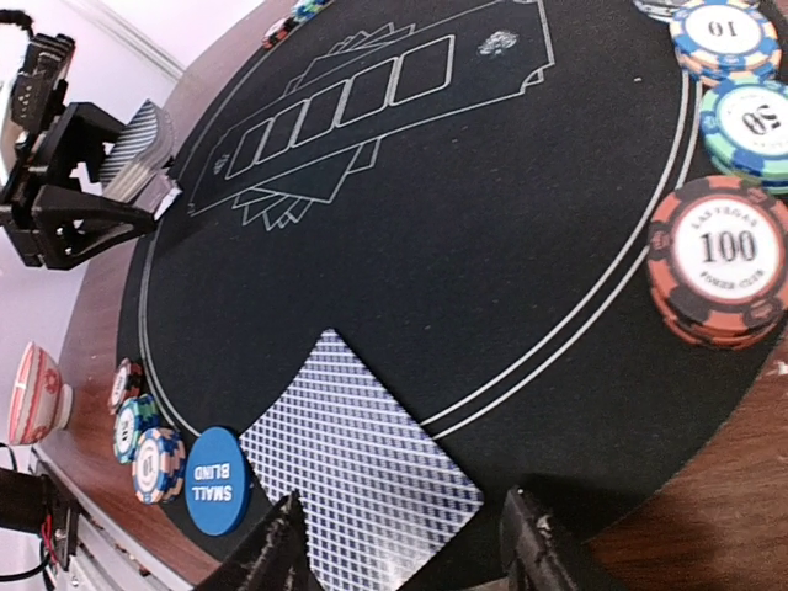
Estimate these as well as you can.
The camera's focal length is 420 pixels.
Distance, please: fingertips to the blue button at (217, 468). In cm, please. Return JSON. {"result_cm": 10.5}
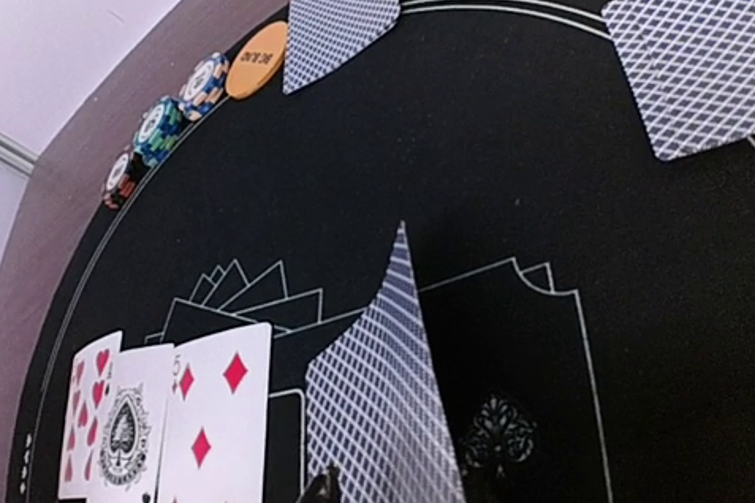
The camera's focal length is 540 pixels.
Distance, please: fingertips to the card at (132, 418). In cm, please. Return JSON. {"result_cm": 16.0}
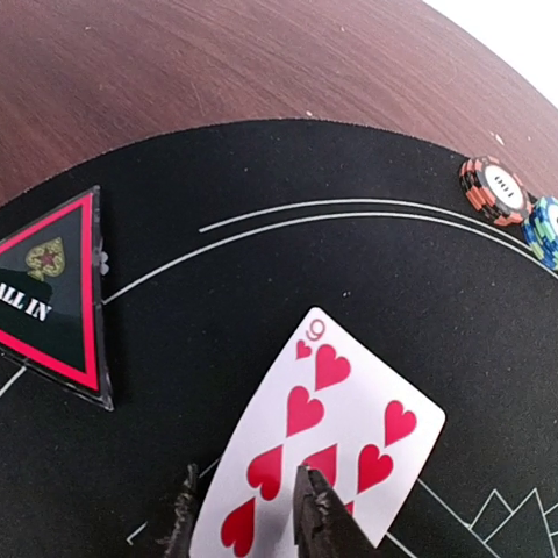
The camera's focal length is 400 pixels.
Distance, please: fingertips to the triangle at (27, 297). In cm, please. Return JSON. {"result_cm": 7.8}
